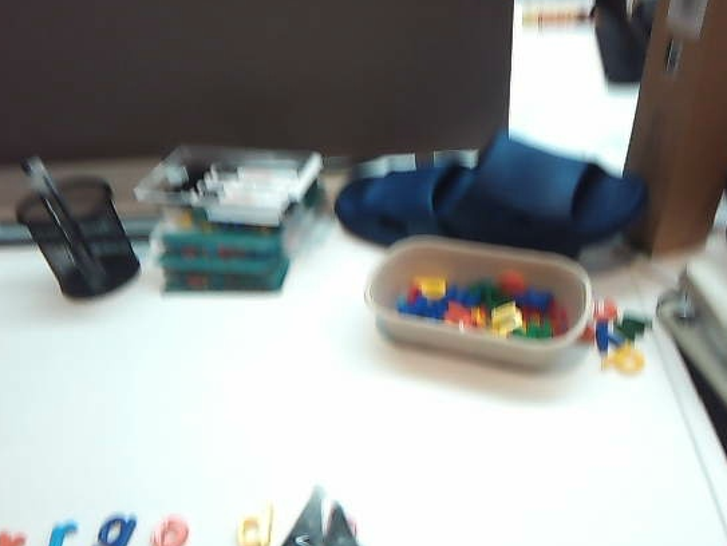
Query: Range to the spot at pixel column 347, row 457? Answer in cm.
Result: 45.9
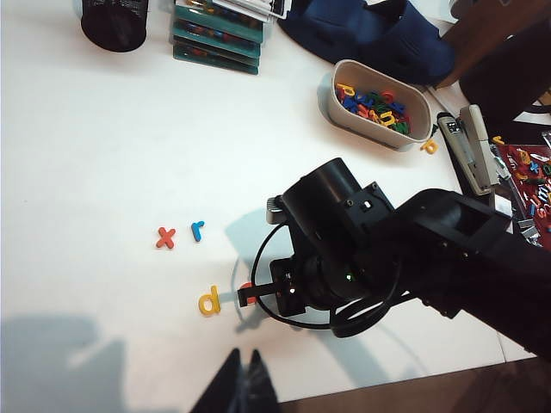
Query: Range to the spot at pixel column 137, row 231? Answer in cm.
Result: 45.7
